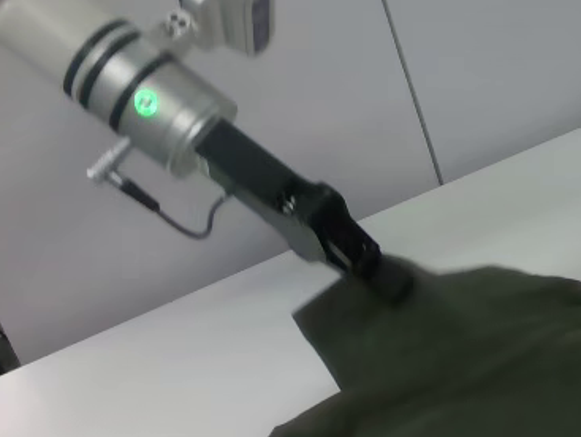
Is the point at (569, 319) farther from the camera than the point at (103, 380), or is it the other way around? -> the point at (103, 380)
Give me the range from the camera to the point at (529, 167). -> 825 mm
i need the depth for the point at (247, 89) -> 833 mm
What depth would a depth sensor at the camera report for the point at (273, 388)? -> 635 mm
